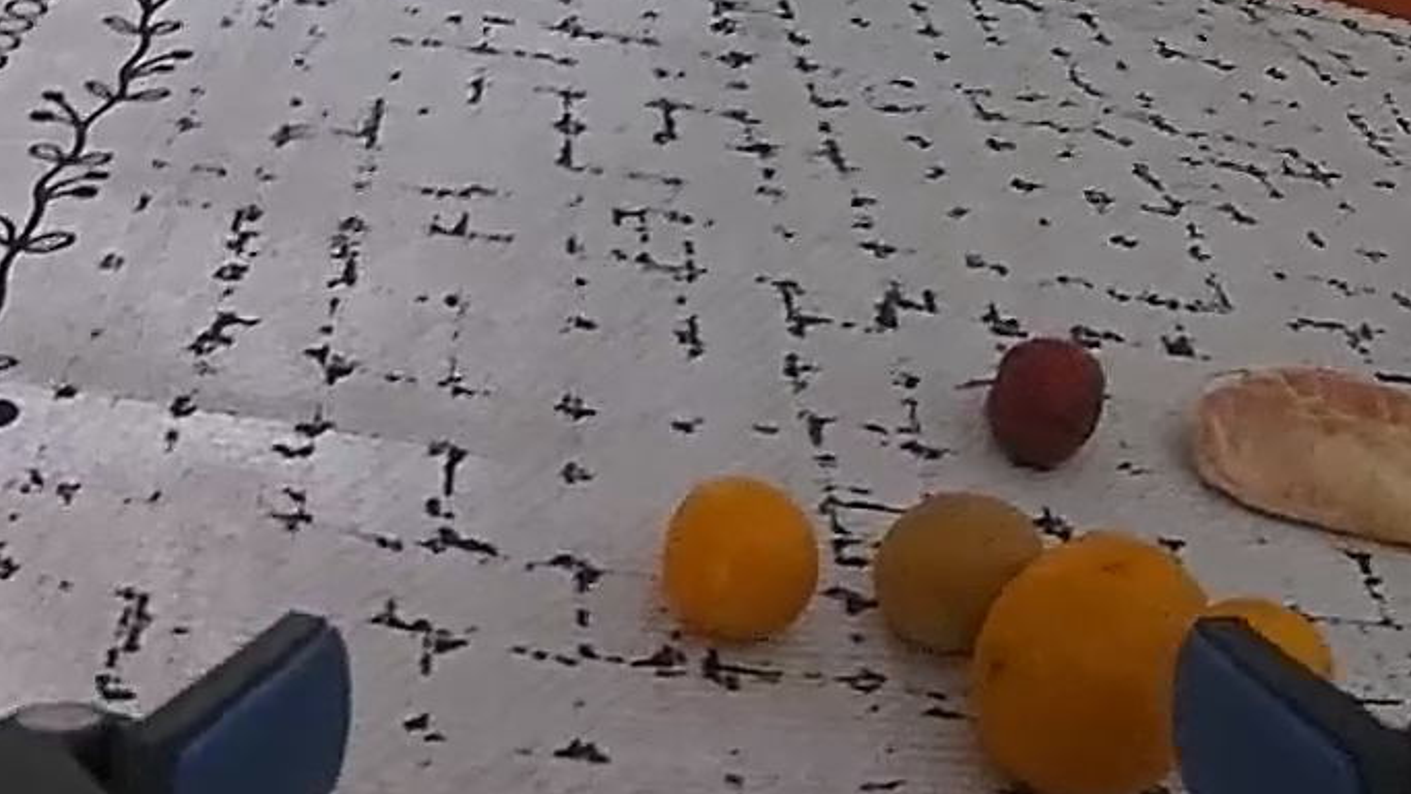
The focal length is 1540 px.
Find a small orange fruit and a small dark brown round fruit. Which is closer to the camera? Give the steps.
Small orange fruit: pixel (744, 551), depth ~ 22.8 cm
Small dark brown round fruit: pixel (1044, 410), depth ~ 28.7 cm
Compare the depths: 22.8 < 28.7
Closer: small orange fruit
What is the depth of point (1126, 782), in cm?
21.3
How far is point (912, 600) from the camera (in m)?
0.24
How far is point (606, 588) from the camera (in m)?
0.24
